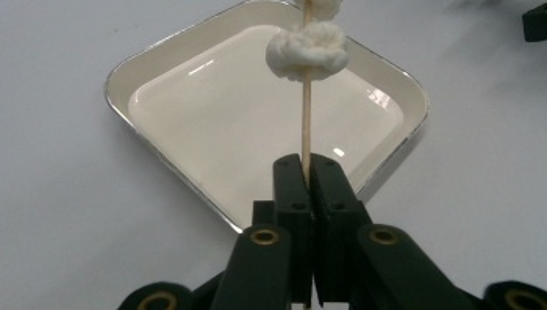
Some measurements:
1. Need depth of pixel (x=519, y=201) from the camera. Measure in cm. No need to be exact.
Maybe 19 cm.
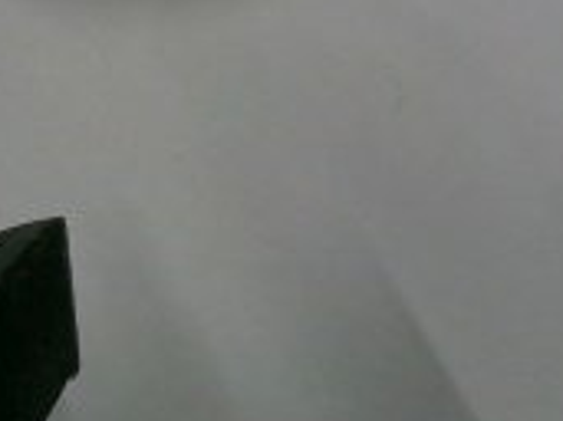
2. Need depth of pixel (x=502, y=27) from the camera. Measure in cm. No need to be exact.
Maybe 17 cm.
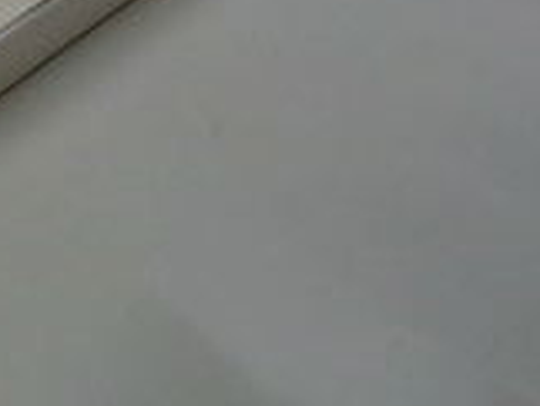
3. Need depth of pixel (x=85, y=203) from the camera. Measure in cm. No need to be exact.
Maybe 16 cm.
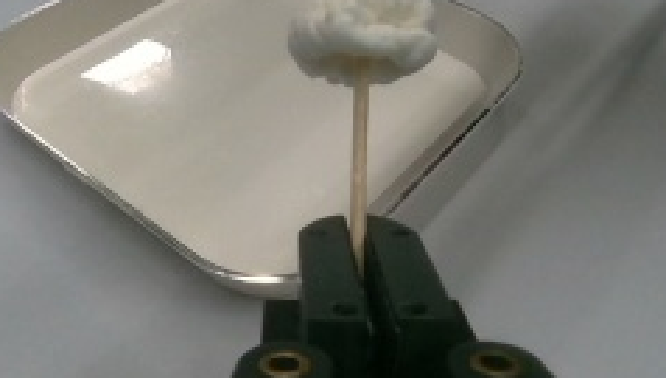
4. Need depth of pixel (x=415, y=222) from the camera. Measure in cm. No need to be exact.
Maybe 19 cm.
